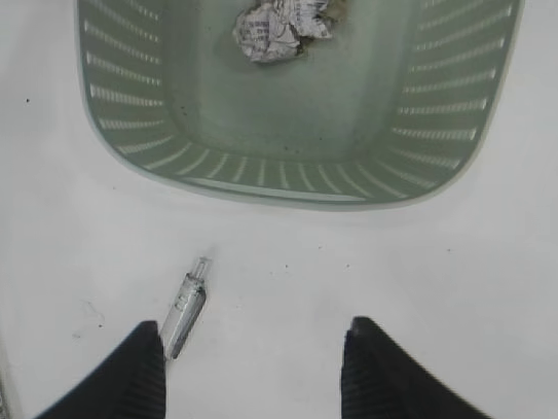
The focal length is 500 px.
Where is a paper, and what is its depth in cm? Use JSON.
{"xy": [271, 31], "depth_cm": 24.4}
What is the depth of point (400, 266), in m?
0.28
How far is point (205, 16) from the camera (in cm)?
25.9
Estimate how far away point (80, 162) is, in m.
0.28
